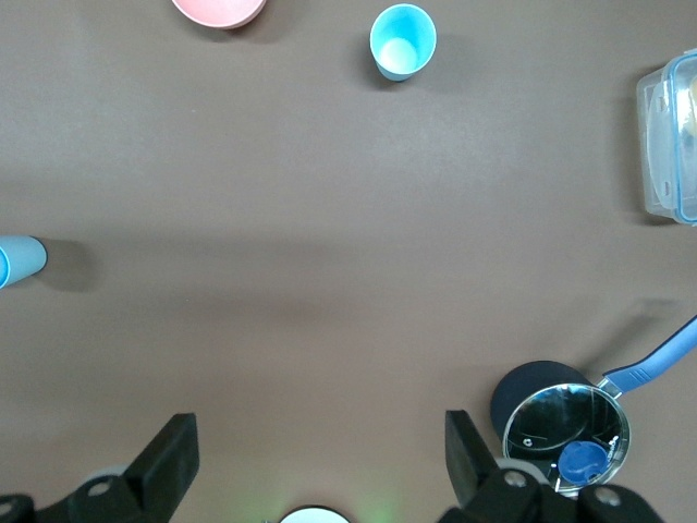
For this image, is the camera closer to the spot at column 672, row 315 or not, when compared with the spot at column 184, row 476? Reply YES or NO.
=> NO
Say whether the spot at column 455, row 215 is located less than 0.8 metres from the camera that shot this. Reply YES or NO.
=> YES
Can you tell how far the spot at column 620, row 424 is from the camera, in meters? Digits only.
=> 0.553
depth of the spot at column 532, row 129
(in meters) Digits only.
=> 0.568
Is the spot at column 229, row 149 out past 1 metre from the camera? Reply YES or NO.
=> NO
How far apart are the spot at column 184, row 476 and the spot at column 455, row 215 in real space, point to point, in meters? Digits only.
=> 0.519
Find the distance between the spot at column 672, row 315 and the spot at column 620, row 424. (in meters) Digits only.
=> 0.186
